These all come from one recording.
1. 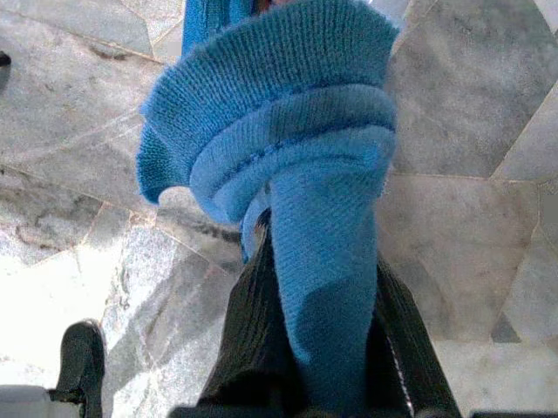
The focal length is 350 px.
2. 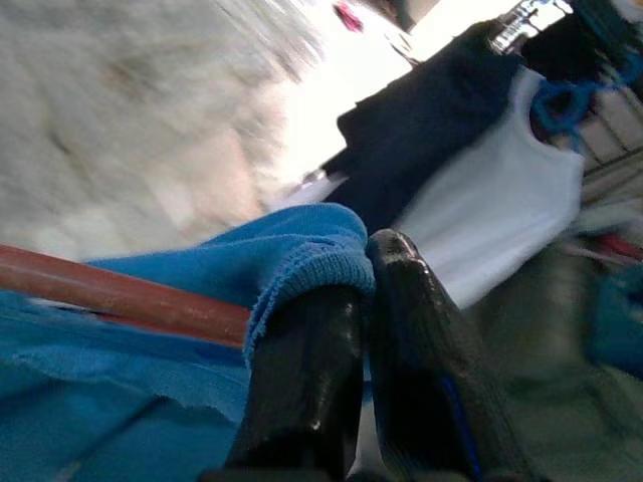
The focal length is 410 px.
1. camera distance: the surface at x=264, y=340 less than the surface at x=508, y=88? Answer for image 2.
Yes.
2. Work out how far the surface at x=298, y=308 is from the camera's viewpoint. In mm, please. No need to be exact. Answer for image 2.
Approximately 63mm.
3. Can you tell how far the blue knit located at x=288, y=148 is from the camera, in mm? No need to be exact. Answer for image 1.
Approximately 70mm.
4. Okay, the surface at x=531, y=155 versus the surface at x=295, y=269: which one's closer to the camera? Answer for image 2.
The surface at x=295, y=269.
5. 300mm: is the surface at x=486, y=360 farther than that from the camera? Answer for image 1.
Yes.
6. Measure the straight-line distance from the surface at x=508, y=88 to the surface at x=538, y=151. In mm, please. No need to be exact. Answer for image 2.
Approximately 106mm.
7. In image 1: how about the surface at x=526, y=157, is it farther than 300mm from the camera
Yes.
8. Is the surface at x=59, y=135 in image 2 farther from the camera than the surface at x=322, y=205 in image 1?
Yes.
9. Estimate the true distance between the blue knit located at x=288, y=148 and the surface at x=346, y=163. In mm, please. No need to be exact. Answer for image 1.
Approximately 12mm.
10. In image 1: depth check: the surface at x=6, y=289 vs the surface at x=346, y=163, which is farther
The surface at x=6, y=289.
